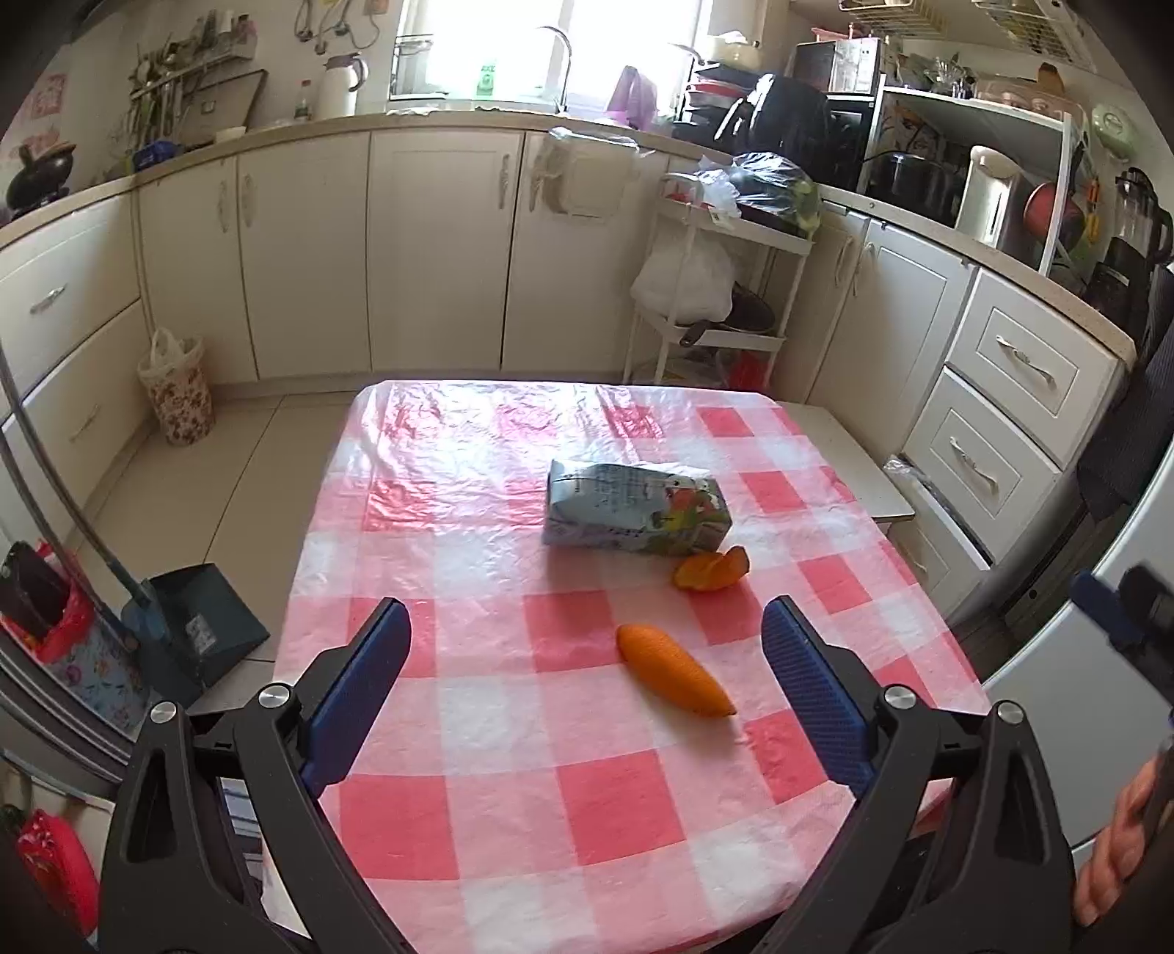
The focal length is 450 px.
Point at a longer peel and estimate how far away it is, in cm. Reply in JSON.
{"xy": [675, 667], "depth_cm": 22.9}
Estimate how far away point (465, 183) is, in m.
0.875
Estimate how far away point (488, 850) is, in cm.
15.2
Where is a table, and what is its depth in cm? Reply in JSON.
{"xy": [514, 808], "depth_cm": 17.3}
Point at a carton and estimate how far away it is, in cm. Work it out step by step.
Position in the image: (635, 508)
Edges: (635, 552), (642, 464)
Apparent size = sqrt((642 - 635)^2 + (552 - 464)^2) = 88 px
Actual size ≈ 6.2 cm
Depth = focal length * actual size / apparent size = 450 * 6.2 / 88 = 31.7 cm
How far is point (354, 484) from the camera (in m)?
0.324
